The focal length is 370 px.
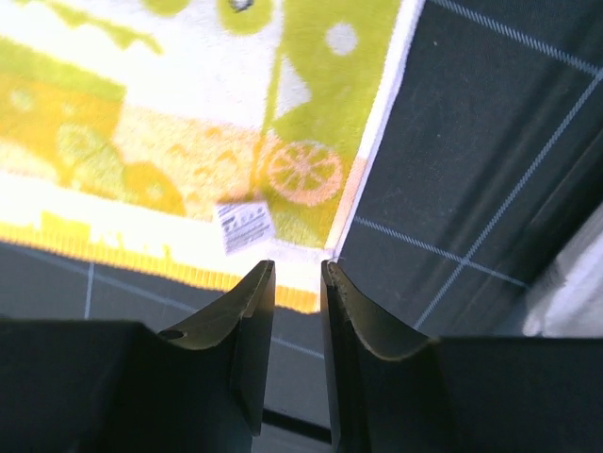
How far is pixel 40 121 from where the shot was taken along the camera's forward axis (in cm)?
19.2

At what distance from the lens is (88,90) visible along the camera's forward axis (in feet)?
0.596

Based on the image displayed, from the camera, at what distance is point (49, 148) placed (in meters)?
0.200

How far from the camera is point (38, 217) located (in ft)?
0.743

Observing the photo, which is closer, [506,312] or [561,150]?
[561,150]

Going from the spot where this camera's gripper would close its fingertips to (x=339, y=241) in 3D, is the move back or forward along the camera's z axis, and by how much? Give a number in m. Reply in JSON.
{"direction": "forward", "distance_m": 0.062}

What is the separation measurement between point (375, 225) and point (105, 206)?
0.158m

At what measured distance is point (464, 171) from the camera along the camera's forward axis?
0.619ft

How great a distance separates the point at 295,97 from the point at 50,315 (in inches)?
9.54

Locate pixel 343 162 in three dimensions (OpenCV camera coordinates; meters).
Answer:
(0.020, -0.032, 0.186)

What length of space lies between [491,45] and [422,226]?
0.093 m

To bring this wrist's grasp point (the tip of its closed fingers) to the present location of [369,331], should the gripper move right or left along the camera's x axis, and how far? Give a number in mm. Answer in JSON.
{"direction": "right", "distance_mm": 17}

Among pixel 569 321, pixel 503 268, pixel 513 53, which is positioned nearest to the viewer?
pixel 513 53

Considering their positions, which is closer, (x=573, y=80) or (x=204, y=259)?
(x=573, y=80)

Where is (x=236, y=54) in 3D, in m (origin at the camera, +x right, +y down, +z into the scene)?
(-0.030, -0.077, 0.165)

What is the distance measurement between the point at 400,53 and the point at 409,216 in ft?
0.277

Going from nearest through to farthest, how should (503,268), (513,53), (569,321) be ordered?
(513,53), (569,321), (503,268)

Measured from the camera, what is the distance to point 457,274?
21.8cm

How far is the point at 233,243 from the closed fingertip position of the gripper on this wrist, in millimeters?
54

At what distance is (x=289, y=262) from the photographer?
221 mm

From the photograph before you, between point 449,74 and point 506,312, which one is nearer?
point 449,74

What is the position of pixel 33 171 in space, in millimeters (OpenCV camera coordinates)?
(-154, -31, 208)

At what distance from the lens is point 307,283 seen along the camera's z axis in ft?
0.744

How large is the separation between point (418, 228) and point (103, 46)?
184mm

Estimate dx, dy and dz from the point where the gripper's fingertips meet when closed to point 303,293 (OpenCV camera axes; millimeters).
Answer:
(3, 24, 81)

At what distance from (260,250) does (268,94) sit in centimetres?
8.8

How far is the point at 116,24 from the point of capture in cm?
16.6
